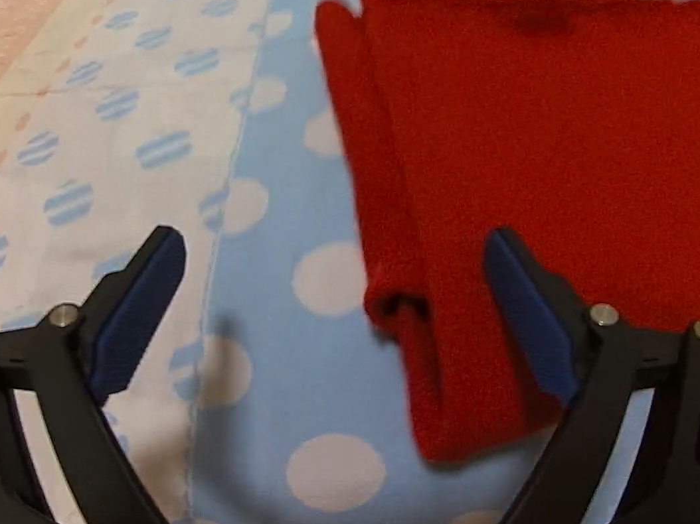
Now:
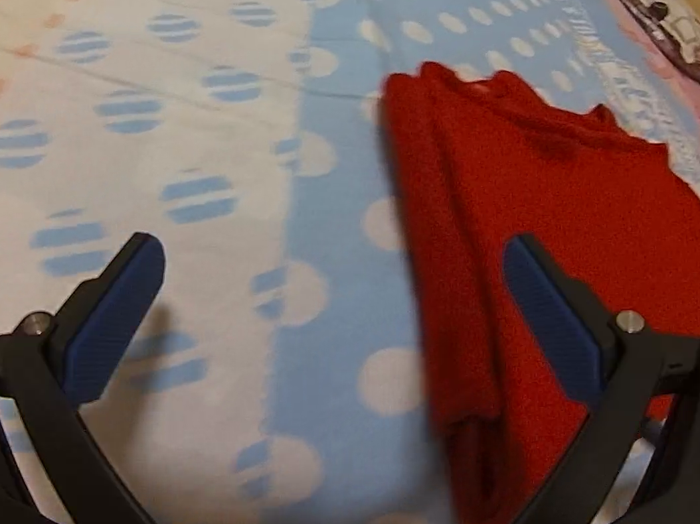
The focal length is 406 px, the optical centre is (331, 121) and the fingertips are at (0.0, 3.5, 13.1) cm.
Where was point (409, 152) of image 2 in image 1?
[341, 64]
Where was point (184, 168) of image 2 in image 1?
[154, 132]
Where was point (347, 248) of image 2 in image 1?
[289, 160]
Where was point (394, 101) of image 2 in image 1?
[324, 25]
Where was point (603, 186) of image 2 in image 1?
[618, 55]
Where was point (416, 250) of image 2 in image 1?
[350, 147]
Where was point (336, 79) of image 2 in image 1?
[291, 31]
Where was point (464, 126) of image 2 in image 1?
[412, 28]
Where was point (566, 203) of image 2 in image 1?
[563, 80]
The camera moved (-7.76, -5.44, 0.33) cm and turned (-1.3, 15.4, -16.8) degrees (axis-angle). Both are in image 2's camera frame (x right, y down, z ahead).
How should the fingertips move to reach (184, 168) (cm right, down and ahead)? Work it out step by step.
Same point in image 1: (154, 132)
Lens distortion: small
Corrected for the turn = (154, 132) rotated by (1.3, -15.4, 16.8) degrees = (11, 45)
Disparity in x = 11 − 184 = -173 px
Pixels from centre = 11 − 331 = -320 px
Depth = (focal length × move right − pixels from centre × move ahead) ÷ disparity = (406 × (-7.76) − (-320) × 0.33) ÷ (-173) = (-3150.56 − (-105.6)) ÷ (-173) = -3044.96 ÷ (-173) = 17.6 cm
Right of the camera ≈ -6.7 cm
Down from the camera ≈ 2.2 cm
From the fingertips = (right, down, depth) − fingertips = (-6.7, 2.2, 17.6) − (0.0, 3.5, 13.1) = (-6.7, -1.3, 4.5) cm
Would the fingertips close on that exact spot? no
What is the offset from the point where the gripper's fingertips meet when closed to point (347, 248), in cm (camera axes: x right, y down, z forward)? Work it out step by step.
Same point in image 1: (289, 160)
Lens distortion: small
Corrected for the turn = (289, 160) rotated by (1.3, -15.4, 16.8) degrees = (165, 122)
Disparity in x = 165 − 347 = -182 px
Pixels from centre = 165 − 331 = -166 px
Depth = (focal length × move right − pixels from centre × move ahead) ÷ disparity = (406 × (-7.76) − (-166) × 0.33) ÷ (-182) = (-3150.56 − (-54.78)) ÷ (-182) = -3095.78 ÷ (-182) = 17.0 cm
Right of the camera ≈ 0.7 cm
Down from the camera ≈ 5.5 cm
From the fingertips = (right, down, depth) − fingertips = (0.7, 5.5, 17.0) − (0.0, 3.5, 13.1) = (0.7, 2.0, 3.9) cm
Would the fingertips close on that exact spot? no
